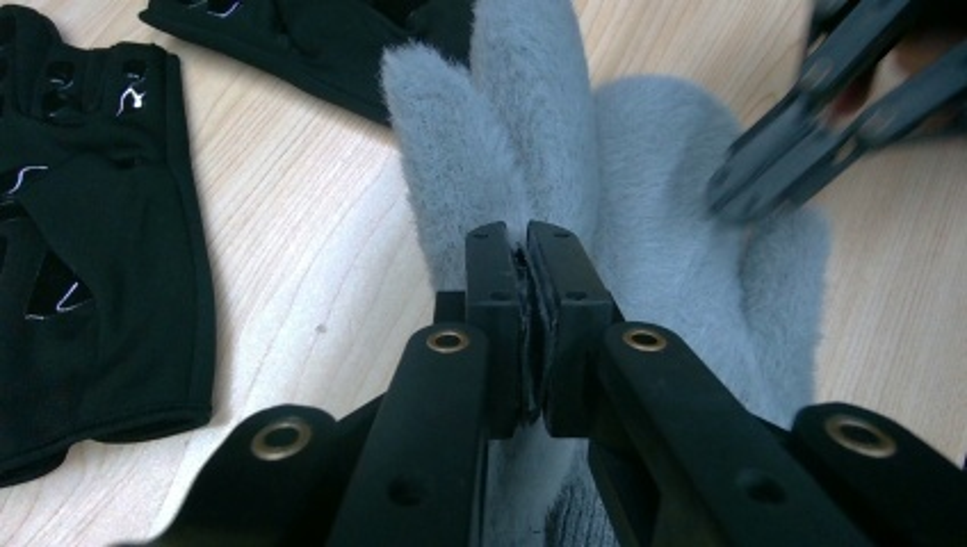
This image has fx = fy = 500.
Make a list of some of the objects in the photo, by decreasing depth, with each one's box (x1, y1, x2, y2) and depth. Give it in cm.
- black fingerless glove: [141, 0, 472, 123]; 22.9 cm
- black fingerless glove: [0, 5, 214, 485]; 18.0 cm

